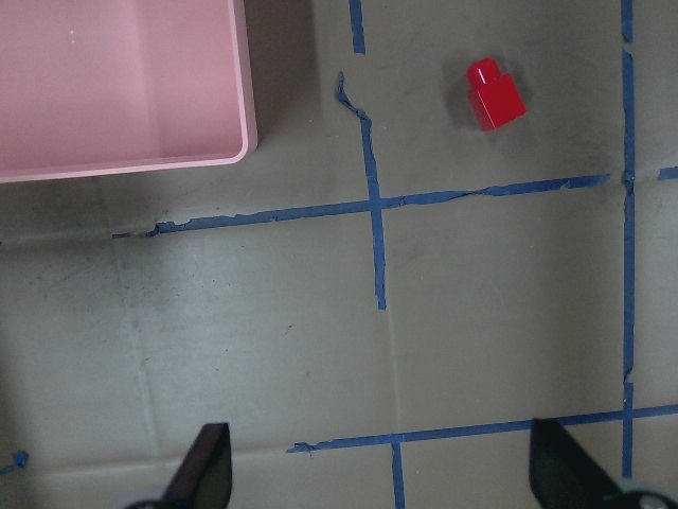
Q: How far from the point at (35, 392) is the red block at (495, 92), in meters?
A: About 0.524 m
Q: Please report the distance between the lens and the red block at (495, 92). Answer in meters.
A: About 0.414 m
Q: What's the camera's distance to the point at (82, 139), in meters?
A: About 0.447 m
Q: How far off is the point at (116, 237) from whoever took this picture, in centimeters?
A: About 46.7 cm
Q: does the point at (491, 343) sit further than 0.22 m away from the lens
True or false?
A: True
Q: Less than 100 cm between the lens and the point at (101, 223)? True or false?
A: True
